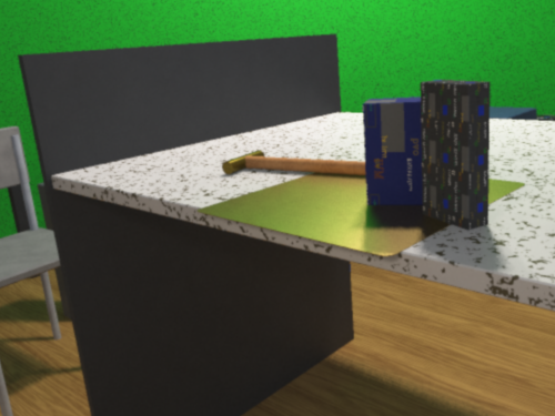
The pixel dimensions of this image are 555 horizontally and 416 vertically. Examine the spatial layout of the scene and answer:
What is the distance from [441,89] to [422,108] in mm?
46

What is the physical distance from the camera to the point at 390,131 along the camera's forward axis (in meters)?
0.832

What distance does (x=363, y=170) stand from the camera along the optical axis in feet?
3.414

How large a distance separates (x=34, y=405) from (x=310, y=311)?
0.944 meters

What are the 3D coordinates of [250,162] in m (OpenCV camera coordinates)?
(-0.053, -0.091, 1.175)

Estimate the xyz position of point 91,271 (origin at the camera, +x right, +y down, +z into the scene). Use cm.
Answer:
(-42.5, 14.5, 139.5)

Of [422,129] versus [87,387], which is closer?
[422,129]

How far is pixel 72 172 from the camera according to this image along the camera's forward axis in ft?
4.304

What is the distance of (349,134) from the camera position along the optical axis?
150.0cm

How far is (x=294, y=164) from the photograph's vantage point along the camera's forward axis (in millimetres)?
1119

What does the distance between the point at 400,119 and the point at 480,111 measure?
14.7 cm

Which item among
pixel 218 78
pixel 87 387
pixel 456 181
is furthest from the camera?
pixel 218 78

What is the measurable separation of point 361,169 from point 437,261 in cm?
41.6

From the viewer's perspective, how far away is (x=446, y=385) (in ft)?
6.039

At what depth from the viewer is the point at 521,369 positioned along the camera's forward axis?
1.876 m

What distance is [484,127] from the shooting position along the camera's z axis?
70.2 cm

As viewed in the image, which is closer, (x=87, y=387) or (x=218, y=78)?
(x=87, y=387)

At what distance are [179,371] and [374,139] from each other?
1.027m

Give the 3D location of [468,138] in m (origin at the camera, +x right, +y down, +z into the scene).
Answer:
(0.231, -0.085, 0.695)

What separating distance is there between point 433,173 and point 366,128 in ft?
0.418

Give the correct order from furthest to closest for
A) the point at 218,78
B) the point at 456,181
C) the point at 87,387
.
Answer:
1. the point at 218,78
2. the point at 87,387
3. the point at 456,181

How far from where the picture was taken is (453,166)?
0.728 m
